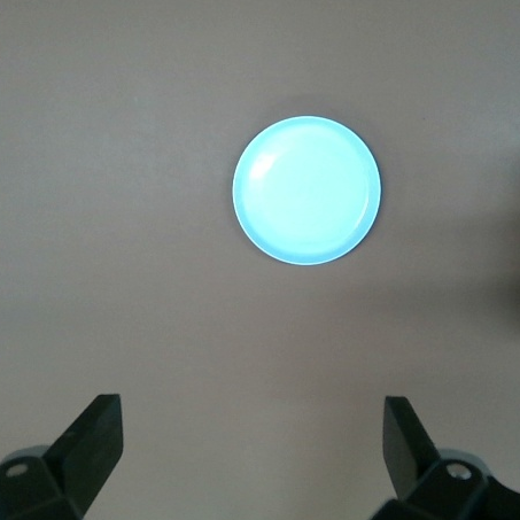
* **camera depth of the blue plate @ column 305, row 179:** 56.6 centimeters.
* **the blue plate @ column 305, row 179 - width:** 18.5 centimeters.
